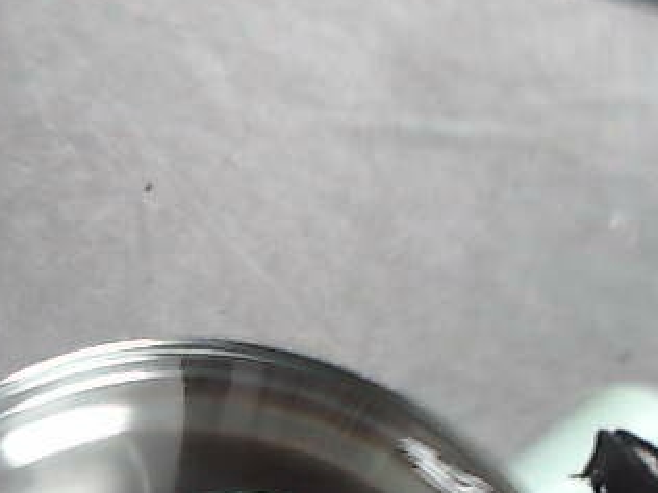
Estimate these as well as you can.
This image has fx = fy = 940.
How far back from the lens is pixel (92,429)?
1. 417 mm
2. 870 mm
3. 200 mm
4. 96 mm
3. 200 mm
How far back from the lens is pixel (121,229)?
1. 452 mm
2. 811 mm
1. 452 mm
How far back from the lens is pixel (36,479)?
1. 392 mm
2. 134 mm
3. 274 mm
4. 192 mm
4. 192 mm
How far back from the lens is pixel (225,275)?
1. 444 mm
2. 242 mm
1. 444 mm
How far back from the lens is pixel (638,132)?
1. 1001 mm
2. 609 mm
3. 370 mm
2. 609 mm
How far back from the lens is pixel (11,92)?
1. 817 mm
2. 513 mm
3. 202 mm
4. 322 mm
2. 513 mm
